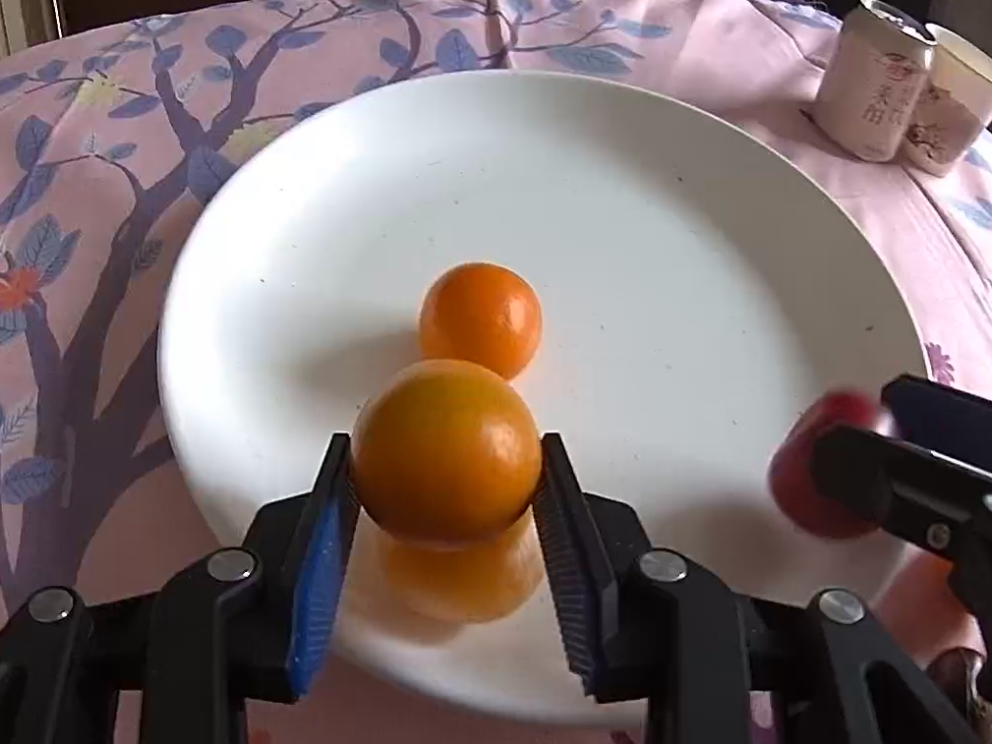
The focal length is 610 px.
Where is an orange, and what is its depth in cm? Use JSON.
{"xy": [481, 312], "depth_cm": 16.7}
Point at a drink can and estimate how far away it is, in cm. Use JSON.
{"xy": [869, 90], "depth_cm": 27.0}
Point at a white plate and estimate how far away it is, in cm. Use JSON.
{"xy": [705, 285], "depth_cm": 22.2}
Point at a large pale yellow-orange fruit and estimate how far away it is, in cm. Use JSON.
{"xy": [476, 583], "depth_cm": 11.6}
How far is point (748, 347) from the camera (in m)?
0.203
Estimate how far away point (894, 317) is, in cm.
17.9
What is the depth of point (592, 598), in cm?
7.5
